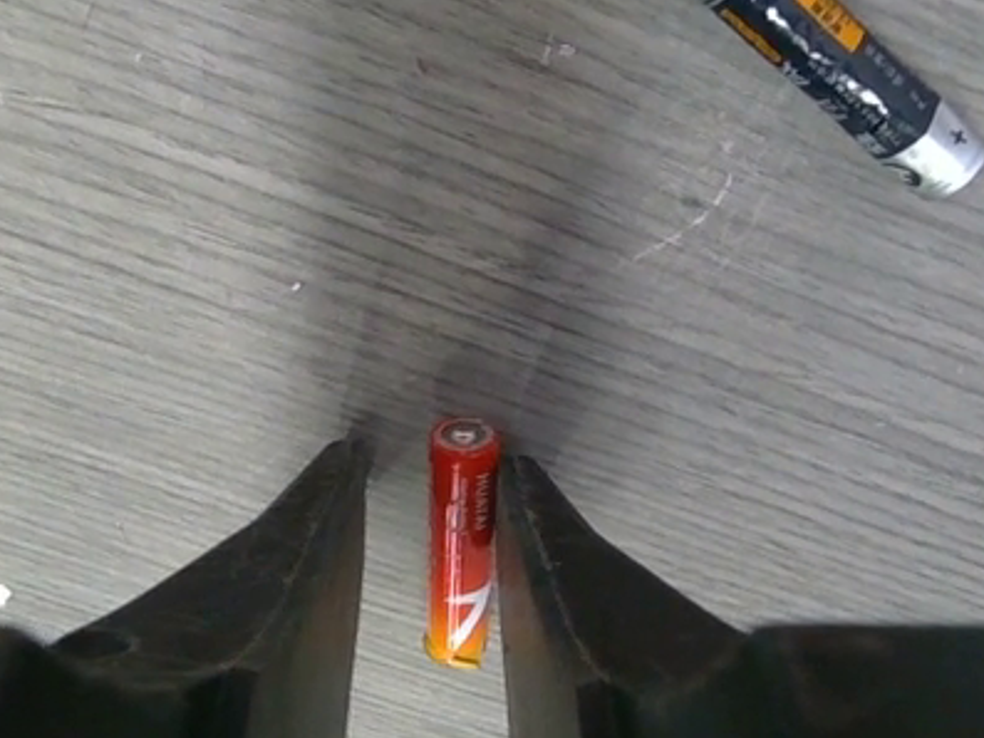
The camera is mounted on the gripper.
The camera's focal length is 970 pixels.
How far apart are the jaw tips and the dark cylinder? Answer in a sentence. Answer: I estimate 0.080 m.
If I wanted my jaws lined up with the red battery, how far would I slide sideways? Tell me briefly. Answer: About 0.006 m to the right.
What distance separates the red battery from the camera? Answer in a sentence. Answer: It's roughly 0.149 m from the lens.
